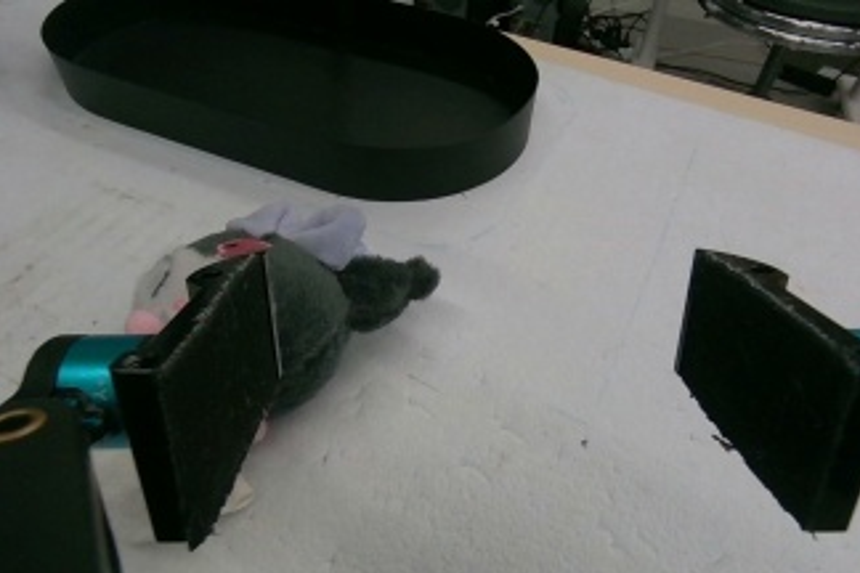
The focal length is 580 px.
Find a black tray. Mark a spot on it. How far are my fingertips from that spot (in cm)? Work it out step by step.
Where the fingertips would meet: at (477, 362), depth ≈ 11.2 cm
Black tray: at (364, 96), depth ≈ 34.1 cm
Ahead = object depth − fingertip depth = 34.1 − 11.2 = 22.9 cm
Right of the fingertips ≈ -4.8 cm
Down from the fingertips ≈ -14.1 cm
Distance = √(ahead² + right² + down²) = √(22.9² + (-4.8)² + (-14.1)²) = 27.3 cm
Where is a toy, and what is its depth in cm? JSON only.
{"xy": [343, 290], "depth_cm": 18.8}
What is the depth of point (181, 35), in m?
0.385
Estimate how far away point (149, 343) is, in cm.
7.9
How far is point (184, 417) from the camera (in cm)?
7.7
